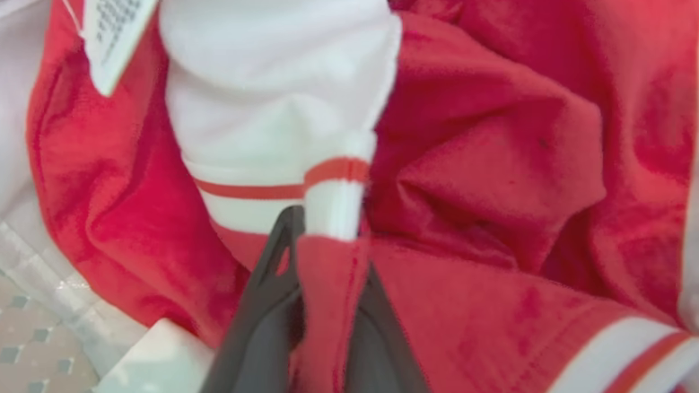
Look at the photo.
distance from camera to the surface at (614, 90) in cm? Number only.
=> 12.2
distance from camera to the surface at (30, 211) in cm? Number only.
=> 12.4
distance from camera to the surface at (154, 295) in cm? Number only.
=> 13.1
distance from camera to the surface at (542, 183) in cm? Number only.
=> 12.3
